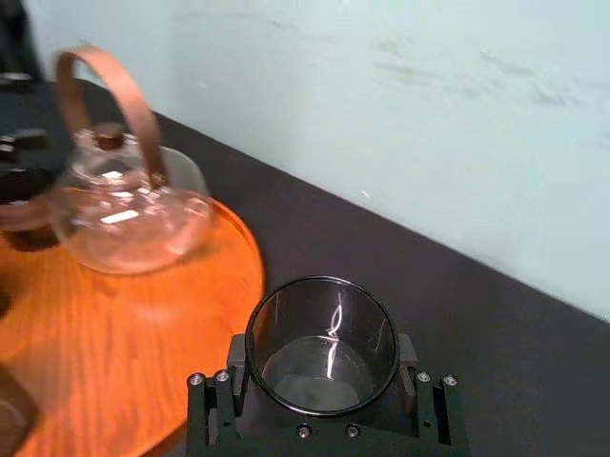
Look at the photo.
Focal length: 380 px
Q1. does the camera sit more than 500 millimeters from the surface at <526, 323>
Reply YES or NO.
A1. NO

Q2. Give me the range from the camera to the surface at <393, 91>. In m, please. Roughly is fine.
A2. Around 0.37 meters

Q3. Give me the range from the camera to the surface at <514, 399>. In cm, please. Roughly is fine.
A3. Around 28 centimeters

